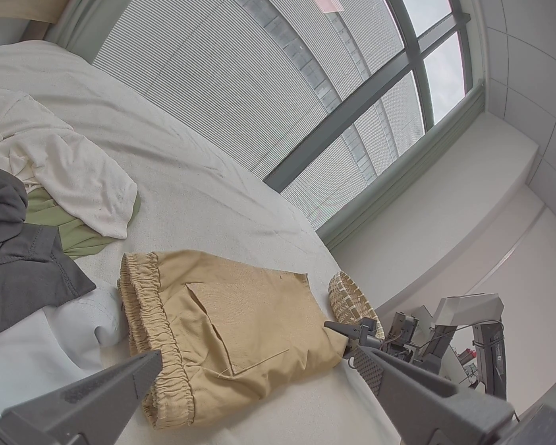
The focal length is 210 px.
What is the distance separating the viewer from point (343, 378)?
0.38 meters

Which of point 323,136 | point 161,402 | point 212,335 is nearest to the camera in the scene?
point 161,402

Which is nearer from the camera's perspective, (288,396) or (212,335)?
(212,335)

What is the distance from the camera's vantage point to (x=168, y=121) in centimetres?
74.5

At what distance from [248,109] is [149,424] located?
136.7cm

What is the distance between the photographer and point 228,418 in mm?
153

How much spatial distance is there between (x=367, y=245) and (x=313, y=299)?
5.716 ft

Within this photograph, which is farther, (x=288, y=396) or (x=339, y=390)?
(x=339, y=390)

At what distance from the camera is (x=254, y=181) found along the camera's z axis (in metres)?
1.15

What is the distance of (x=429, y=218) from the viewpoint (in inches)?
71.05

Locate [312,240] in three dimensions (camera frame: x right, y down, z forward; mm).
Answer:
(196, 101, 1169)

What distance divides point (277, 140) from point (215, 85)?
552mm

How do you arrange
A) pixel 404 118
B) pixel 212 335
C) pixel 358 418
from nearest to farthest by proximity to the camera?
pixel 212 335, pixel 358 418, pixel 404 118

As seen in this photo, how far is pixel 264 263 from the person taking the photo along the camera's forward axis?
48.1 centimetres

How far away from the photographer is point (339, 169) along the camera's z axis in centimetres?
169.1

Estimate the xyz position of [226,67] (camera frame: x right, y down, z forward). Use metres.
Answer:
(-0.250, -0.841, 0.954)

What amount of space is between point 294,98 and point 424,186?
1.60m

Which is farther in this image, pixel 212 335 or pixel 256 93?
pixel 256 93

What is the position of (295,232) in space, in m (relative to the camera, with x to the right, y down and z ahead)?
(0.082, 0.045, 0.975)

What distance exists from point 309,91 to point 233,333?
1.47 m

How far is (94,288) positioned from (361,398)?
0.56m

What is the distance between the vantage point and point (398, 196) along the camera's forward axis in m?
2.00

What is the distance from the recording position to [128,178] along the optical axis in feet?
0.90
